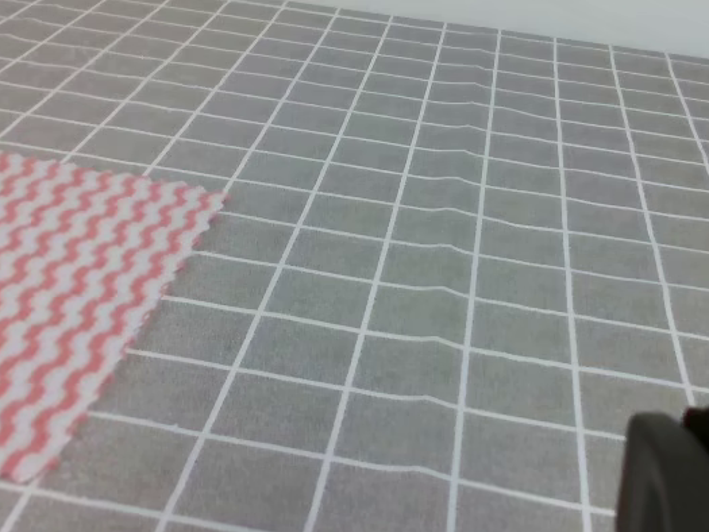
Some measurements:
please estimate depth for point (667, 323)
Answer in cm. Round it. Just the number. 40
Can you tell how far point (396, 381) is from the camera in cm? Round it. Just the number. 34
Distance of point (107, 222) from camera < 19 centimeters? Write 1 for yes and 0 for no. 0
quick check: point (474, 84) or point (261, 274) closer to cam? point (261, 274)
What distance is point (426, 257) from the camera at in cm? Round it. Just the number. 43
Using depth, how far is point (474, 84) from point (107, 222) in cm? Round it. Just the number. 32
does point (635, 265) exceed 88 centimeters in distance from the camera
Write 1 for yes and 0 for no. 0
